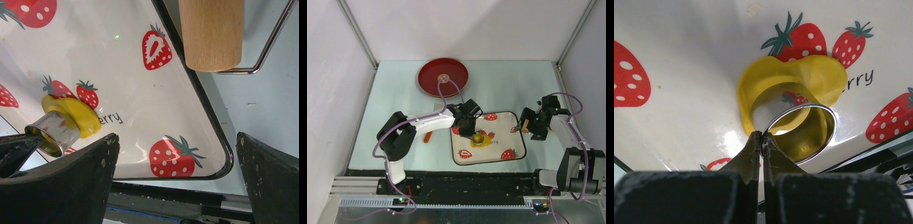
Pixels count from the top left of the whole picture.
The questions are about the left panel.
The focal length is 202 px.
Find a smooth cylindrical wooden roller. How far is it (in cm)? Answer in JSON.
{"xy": [211, 33], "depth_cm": 11.9}
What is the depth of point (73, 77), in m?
0.237
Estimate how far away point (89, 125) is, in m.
0.275
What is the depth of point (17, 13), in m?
0.206
